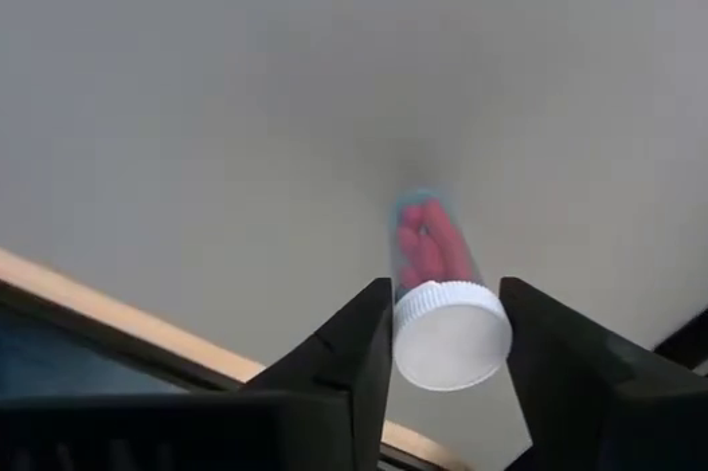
[request] How wide does the hand have to open to take the ribbed white cap located at (452, 325) in cm?
[reply] Around 2.5 centimetres
[request] How far is the ribbed white cap located at (452, 325) from where the picture was taken in cm?
[reply] Around 8.9 centimetres
